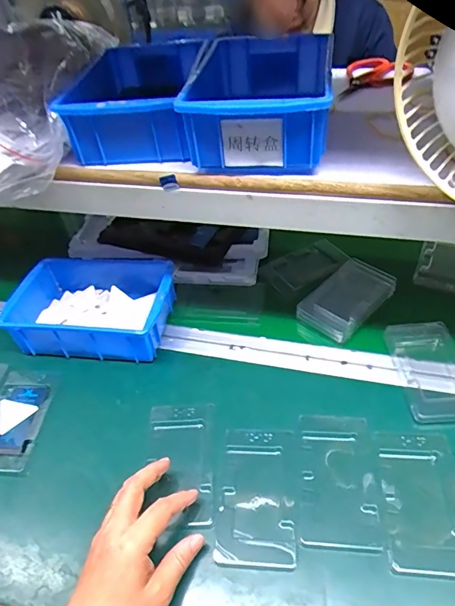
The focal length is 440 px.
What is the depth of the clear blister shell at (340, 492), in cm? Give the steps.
Endpoints: (340, 417), (340, 550)
Real size ≈ 13.1 cm
Size in pixels = 550 - 417 = 133 px
Distance from the camera = focal length * real size / size in pixels = 440 * 13.1 / 133 = 43.3 cm
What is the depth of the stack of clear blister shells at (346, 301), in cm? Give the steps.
Endpoints: (376, 268), (316, 330)
Real size ≈ 11.6 cm
Size in pixels = sqrt((376 - 316)^2 + (330 - 268)^2) = 86 px
Distance from the camera = focal length * real size / size in pixels = 440 * 11.6 / 86 = 59.3 cm
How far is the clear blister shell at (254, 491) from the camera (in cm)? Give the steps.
Endpoints: (260, 429), (254, 568)
Real size ≈ 13.6 cm
Size in pixels = sqrt((260 - 254)^2 + (568 - 429)^2) = 139 px
Distance from the camera = focal length * real size / size in pixels = 440 * 13.6 / 139 = 43.1 cm
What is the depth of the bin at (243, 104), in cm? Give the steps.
Endpoints: (174, 102), (332, 102)
Real size ≈ 16.0 cm
Size in pixels = 332 - 174 = 158 px
Distance from the camera = focal length * real size / size in pixels = 440 * 16.0 / 158 = 44.6 cm
